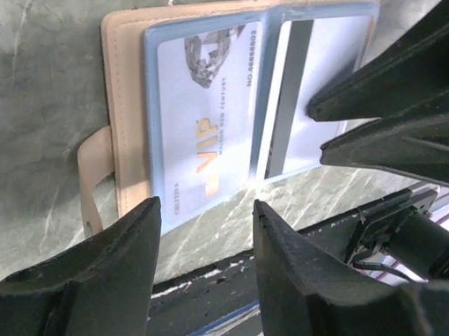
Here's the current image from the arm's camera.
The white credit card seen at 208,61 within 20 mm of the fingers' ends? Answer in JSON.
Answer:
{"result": false}
